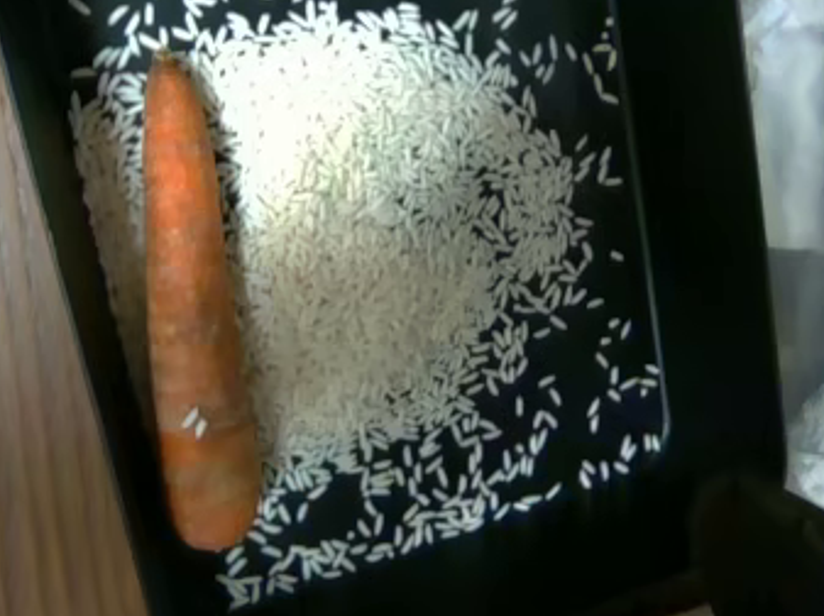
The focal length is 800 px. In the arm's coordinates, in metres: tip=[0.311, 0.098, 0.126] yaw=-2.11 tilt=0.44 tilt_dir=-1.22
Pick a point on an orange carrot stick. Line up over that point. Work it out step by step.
Orange carrot stick: at (196, 343)
Going straight down, the gripper lands at: (189, 318)
Error right in the picture ≈ 0.002 m
Error up in the picture ≈ -0.006 m
Picture right, in the arm's axes = (cos(yaw), sin(yaw)) = (cos(-2.11), sin(-2.11)) = (-0.513, -0.858)
Picture up, in the arm's axes = (-sin(yaw), cos(yaw)) = (0.858, -0.513)
Move = error right × picture right + error up × picture up = 0.002 × (-0.513, -0.858) + (-0.006) × (0.858, -0.513) = (-0.006, 0.001) m
Goal = tip + move = (0.311, 0.098) + (-0.006, 0.001) = (0.305, 0.099) m
Length of the move = √((-0.006)² + 0.001²) = 0.006 m
Lined up before the move (within 0.02 m)? 0.006 < 0.02, so yes
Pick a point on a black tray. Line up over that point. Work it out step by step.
Black tray: at (548, 580)
Going straight down, the gripper lands at: (189, 318)
Error right in the picture ≈ 0.122 m
Error up in the picture ≈ -0.101 m
Picture right, in the arm's axes = (cos(yaw), sin(yaw)) = (cos(-2.11), sin(-2.11)) = (-0.513, -0.858)
Picture up, in the arm's axes = (-sin(yaw), cos(yaw)) = (0.858, -0.513)
Move = error right × picture right + error up × picture up = 0.122 × (-0.513, -0.858) + (-0.101) × (0.858, -0.513) = (-0.149, -0.053) m
Goal = tip + move = (0.311, 0.098) + (-0.149, -0.053) = (0.162, 0.045) m
Length of the move = √((-0.149)² + (-0.053)²) = 0.158 m
Lined up before the move (within 0.02 m)? 0.158 ≥ 0.02, so no
